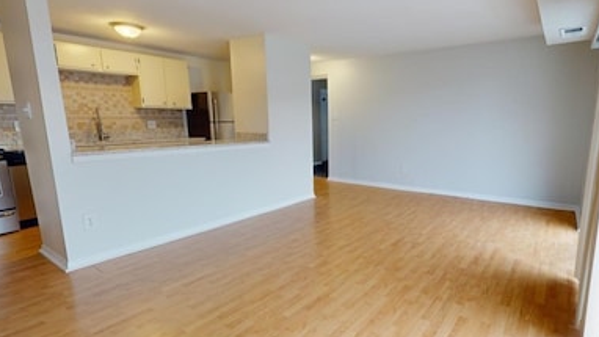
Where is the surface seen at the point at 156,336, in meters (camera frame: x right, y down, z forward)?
(-0.76, 0.95, 2.01)

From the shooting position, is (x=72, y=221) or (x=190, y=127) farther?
(x=190, y=127)

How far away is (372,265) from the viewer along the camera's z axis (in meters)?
2.67

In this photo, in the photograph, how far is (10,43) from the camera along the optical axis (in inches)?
118

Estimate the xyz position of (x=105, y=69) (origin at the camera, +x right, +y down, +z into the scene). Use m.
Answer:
(-2.40, -1.28, 4.86)

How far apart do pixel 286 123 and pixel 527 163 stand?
3400 millimetres

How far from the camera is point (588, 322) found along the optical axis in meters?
1.44

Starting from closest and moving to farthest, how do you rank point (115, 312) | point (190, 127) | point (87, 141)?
point (115, 312), point (87, 141), point (190, 127)

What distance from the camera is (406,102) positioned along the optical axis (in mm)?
5240

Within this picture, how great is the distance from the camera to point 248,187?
4250 mm

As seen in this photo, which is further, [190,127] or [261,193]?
[190,127]

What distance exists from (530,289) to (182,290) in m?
2.49

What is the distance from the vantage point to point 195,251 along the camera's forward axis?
323cm

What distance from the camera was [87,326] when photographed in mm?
2168

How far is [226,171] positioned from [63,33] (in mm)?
2664

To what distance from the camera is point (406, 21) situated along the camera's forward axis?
346 cm

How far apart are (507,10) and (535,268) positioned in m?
2.43

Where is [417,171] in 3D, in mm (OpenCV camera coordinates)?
(2049, 54, 5267)

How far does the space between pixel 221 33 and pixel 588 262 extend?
14.2 feet

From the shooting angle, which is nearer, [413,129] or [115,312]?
[115,312]

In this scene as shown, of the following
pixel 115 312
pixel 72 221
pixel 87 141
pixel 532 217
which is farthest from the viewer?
pixel 87 141

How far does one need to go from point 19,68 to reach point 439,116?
15.5 ft

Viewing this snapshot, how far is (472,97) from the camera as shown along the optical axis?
14.8ft
